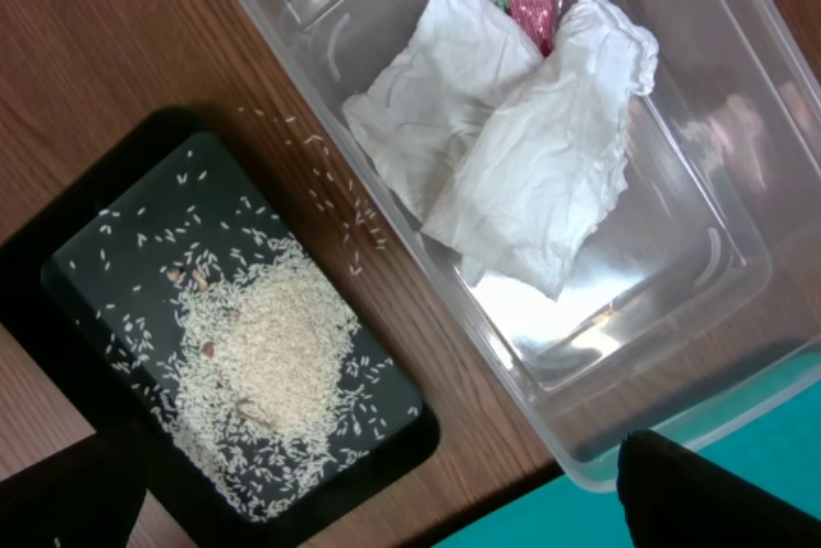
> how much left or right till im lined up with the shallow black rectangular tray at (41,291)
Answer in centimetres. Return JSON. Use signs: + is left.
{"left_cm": 24.1}
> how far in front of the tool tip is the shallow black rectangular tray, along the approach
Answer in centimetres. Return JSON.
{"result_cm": 23.1}
